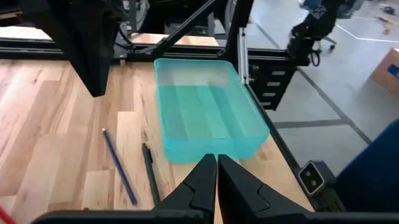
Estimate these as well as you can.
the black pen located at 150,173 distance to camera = 37.7 centimetres
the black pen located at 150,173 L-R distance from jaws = 9.0 centimetres left
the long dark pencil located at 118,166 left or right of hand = left
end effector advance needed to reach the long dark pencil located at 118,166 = 23.8 centimetres
